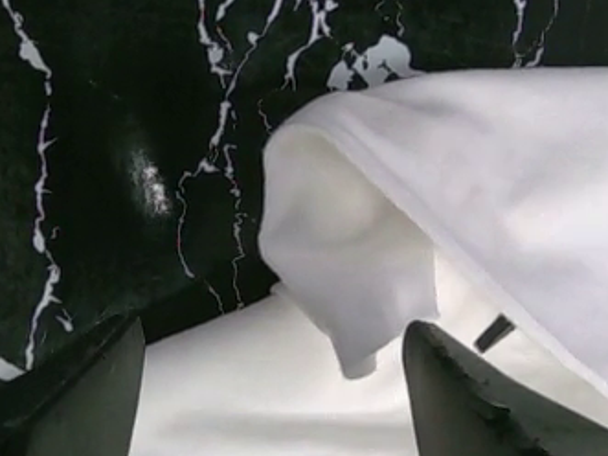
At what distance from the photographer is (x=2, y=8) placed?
0.529 ft

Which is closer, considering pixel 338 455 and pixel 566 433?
pixel 566 433

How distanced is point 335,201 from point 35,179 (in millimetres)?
73

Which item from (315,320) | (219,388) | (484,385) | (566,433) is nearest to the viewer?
(566,433)

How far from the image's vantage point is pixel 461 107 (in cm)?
18.6

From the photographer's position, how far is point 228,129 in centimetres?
18.4

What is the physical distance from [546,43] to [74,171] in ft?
0.447

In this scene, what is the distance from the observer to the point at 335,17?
0.187 m

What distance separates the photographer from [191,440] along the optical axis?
0.187 metres

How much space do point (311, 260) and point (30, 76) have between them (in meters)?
0.079

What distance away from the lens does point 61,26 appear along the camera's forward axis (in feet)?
0.545

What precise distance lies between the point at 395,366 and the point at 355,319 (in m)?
0.046

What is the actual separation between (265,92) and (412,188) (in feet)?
0.156

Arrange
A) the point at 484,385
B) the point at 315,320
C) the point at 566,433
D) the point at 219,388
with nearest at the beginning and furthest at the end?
1. the point at 566,433
2. the point at 484,385
3. the point at 315,320
4. the point at 219,388

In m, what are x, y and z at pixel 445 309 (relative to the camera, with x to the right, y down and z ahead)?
(0.038, 0.022, 0.196)

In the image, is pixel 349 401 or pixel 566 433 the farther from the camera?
pixel 349 401

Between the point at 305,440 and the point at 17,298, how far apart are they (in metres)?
0.085

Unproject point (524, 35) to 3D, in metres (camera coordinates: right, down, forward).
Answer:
(0.062, -0.054, 0.206)

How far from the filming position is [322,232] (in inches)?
6.24

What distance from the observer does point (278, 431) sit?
191 millimetres

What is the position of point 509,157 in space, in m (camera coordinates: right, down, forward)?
(0.054, -0.018, 0.190)

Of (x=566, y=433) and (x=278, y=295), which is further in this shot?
(x=278, y=295)

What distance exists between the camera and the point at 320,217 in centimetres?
15.8
